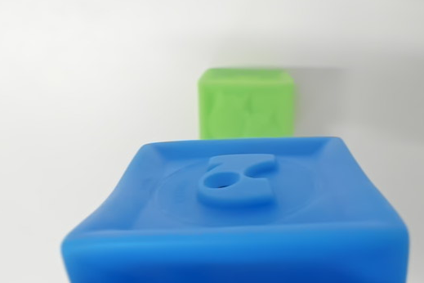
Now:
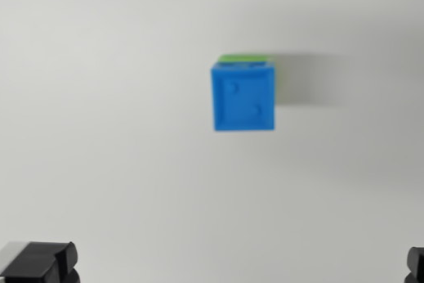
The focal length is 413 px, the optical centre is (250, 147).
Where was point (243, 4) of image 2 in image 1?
out of view
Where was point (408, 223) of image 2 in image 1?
out of view
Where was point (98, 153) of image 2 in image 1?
[19, 217]
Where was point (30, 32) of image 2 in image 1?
out of view
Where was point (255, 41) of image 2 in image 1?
[262, 46]
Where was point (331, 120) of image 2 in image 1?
[379, 169]
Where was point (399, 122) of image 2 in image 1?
out of view
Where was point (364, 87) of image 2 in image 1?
out of view
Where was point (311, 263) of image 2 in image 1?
out of view
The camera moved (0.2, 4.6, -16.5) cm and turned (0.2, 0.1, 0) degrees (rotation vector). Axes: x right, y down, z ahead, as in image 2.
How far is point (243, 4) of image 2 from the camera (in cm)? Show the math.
Match in image 1: out of view, so can't triangulate
Depth ≈ 42.9 cm
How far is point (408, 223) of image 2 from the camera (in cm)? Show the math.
Match in image 1: out of view, so can't triangulate
Depth ≈ 49.8 cm
